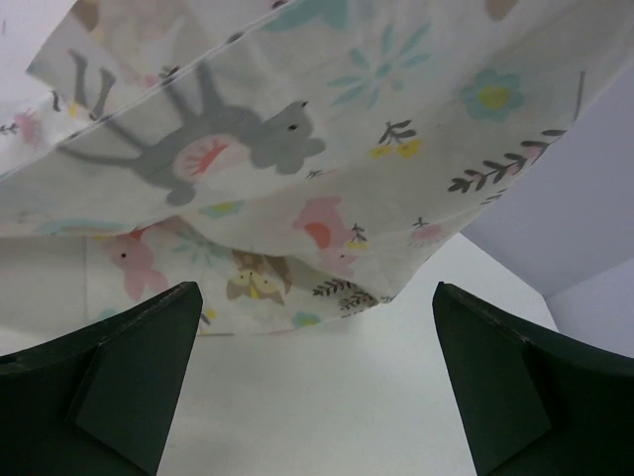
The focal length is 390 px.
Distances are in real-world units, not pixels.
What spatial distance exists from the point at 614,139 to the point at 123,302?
2.268 ft

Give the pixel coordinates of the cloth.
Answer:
(297, 149)

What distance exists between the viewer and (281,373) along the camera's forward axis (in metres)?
0.271

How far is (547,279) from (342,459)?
732 millimetres

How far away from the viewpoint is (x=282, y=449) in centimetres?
24.0

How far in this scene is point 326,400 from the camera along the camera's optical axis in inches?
11.20

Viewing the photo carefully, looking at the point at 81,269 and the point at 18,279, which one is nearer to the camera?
the point at 18,279

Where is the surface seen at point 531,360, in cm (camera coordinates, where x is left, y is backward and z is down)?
(-4.5, -7.9, 2.5)

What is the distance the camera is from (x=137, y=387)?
0.100 m

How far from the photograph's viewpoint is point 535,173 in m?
0.627

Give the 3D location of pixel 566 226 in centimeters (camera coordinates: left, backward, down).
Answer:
(-46.4, -71.0, -1.8)

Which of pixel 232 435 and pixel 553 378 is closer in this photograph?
pixel 553 378

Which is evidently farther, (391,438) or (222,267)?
(391,438)

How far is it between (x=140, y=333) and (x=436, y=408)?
1.104 feet

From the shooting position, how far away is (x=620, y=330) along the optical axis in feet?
2.379

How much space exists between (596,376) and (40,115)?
30.1cm

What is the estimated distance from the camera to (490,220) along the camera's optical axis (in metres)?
0.705

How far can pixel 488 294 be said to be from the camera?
0.616m
